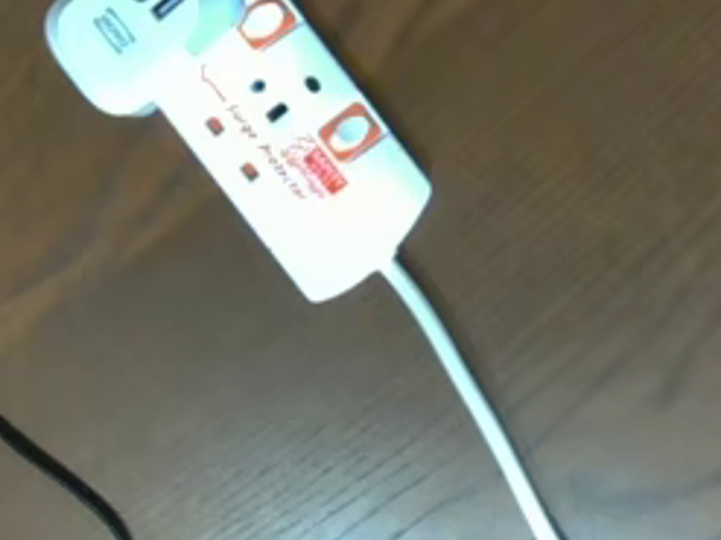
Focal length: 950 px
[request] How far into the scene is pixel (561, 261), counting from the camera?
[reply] Around 39.6 centimeters.
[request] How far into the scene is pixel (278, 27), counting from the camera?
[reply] Around 36.5 centimeters.
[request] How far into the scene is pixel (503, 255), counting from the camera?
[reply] Around 39.6 centimeters.
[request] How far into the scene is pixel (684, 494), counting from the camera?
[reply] Around 40.4 centimeters.
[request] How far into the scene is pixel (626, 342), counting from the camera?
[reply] Around 39.9 centimeters.
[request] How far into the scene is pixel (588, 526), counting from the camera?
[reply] Around 40.6 centimeters.
